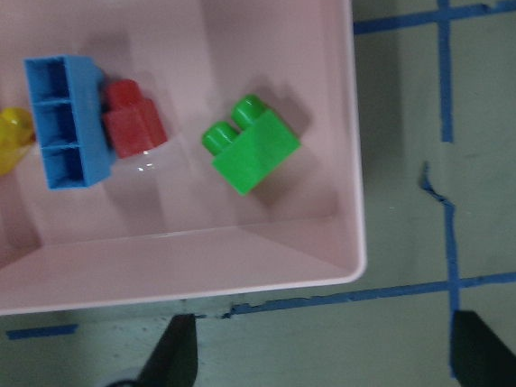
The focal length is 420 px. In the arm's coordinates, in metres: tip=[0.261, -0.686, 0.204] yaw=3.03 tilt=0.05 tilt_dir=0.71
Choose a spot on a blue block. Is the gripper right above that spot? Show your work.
Blue block: pixel (65, 82)
Where the gripper would land: (312, 201)
Error right in the image ~ -0.185 m
Error up in the image ~ 0.103 m
Image right, in the arm's axes = (cos(yaw), sin(yaw)) = (cos(3.03), sin(3.03)) = (-0.994, 0.111)
Image up, in the arm's axes = (-sin(yaw), cos(yaw)) = (-0.111, -0.994)
Move = error right * image right + error up * image up = -0.185 * (-0.994, 0.111) + 0.103 * (-0.111, -0.994) = (0.172, -0.123) m
New position = tip + move = (0.261, -0.686) + (0.172, -0.123) = (0.433, -0.809) m
Distance to move = sqrt(0.172**2 + (-0.123)**2) = 0.211 m
Lined up (within 0.02 m)? 0.211 >= 0.02, so no
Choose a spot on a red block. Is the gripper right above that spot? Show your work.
Red block: pixel (133, 124)
Where the gripper would land: (312, 201)
Error right in the image ~ -0.137 m
Error up in the image ~ 0.070 m
Image right, in the arm's axes = (cos(yaw), sin(yaw)) = (cos(3.03), sin(3.03)) = (-0.994, 0.111)
Image up, in the arm's axes = (-sin(yaw), cos(yaw)) = (-0.111, -0.994)
Move = error right * image right + error up * image up = -0.137 * (-0.994, 0.111) + 0.070 * (-0.111, -0.994) = (0.128, -0.085) m
New position = tip + move = (0.261, -0.686) + (0.128, -0.085) = (0.389, -0.771) m
Distance to move = sqrt(0.128**2 + (-0.085)**2) = 0.154 m
Lined up (within 0.02 m)? 0.154 >= 0.02, so no
